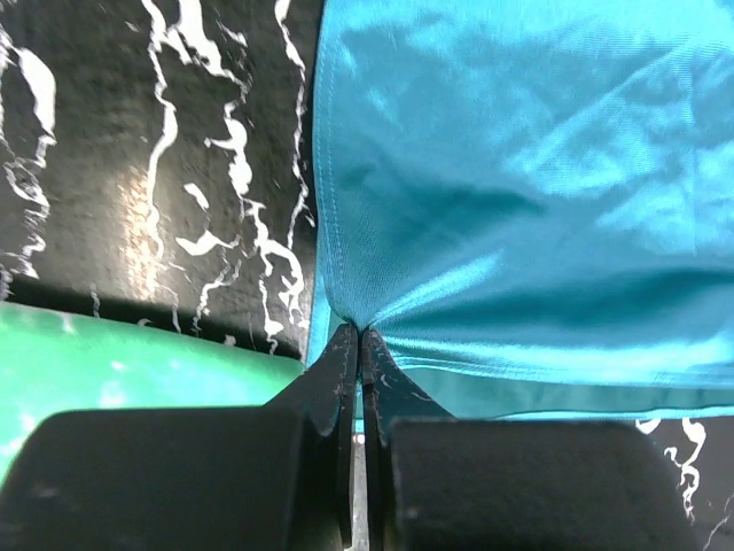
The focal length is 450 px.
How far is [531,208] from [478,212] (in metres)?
0.028

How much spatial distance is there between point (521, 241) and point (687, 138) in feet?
0.336

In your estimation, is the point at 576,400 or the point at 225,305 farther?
the point at 576,400

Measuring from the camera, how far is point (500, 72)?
189 millimetres

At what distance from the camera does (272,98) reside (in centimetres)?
17.8

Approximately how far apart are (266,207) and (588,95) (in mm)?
153

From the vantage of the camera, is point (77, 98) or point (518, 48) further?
point (518, 48)

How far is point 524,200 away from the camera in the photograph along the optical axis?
0.206m

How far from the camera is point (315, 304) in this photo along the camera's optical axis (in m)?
0.208

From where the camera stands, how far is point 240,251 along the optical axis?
19.5 cm

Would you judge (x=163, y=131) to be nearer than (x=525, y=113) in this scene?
Yes

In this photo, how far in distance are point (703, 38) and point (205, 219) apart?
0.239 meters

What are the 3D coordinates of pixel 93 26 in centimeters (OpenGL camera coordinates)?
(-9.8, 9.0, -15.8)

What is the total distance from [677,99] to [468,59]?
108mm

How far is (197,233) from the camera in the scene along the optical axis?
0.188 m

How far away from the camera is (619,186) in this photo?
219 mm

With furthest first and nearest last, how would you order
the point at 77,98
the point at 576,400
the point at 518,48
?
the point at 576,400
the point at 518,48
the point at 77,98

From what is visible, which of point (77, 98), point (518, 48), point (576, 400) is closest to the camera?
point (77, 98)

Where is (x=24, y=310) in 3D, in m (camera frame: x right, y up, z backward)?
(-0.132, -0.012, -0.170)

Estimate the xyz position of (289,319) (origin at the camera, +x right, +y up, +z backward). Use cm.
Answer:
(-3.7, -1.9, -21.0)

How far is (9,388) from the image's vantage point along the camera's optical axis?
166 mm

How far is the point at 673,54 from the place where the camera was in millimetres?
201
